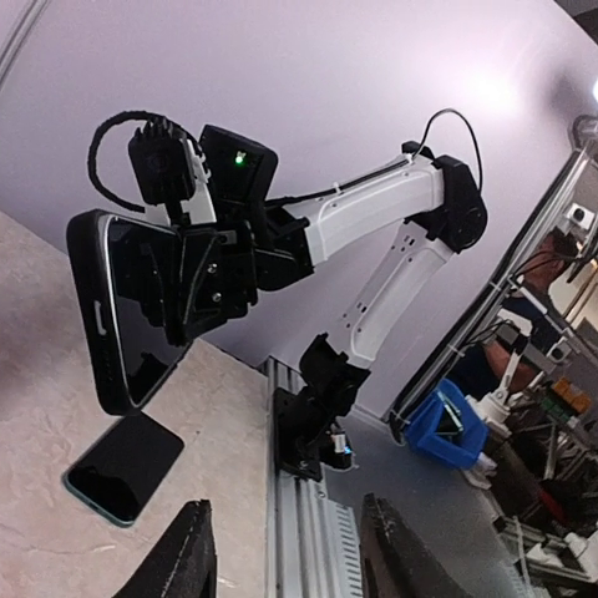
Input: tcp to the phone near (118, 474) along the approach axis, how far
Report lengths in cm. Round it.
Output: 19 centimeters ahead.
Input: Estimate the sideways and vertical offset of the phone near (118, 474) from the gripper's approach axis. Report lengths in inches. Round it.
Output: Move the gripper 6 inches left and 8 inches down.
